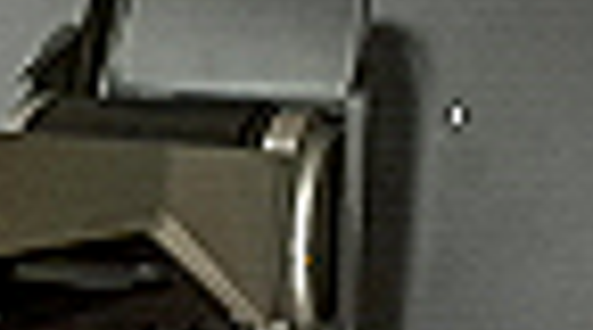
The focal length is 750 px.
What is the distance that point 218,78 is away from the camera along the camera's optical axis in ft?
1.541

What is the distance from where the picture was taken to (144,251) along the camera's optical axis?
0.893ft

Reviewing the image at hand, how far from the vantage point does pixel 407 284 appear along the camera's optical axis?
397 millimetres

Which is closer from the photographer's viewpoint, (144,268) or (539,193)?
(144,268)

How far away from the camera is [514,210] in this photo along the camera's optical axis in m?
0.393

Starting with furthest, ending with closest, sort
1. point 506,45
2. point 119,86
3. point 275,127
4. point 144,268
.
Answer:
point 119,86 > point 506,45 > point 275,127 > point 144,268

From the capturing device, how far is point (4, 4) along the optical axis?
50.4cm

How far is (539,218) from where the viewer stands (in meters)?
0.390

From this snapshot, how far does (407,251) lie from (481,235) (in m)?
0.039

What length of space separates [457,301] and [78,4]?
0.302 metres

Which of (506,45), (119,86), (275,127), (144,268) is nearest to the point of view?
(144,268)

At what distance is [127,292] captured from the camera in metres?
0.259

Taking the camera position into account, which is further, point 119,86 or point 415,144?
point 119,86

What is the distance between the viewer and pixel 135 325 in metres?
0.256

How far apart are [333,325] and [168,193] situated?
0.147m

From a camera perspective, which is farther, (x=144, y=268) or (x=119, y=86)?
(x=119, y=86)

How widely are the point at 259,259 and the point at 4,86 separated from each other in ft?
0.859

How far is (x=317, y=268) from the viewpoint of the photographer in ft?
1.173

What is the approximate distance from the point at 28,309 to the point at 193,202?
2.97 inches

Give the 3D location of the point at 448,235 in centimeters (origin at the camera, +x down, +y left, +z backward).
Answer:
(3.6, -7.9, -39.7)

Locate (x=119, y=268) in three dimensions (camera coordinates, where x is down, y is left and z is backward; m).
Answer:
(0.037, 0.065, -0.275)

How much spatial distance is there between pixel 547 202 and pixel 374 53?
0.397 feet

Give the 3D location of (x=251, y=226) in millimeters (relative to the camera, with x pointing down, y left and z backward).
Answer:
(26, 19, -322)
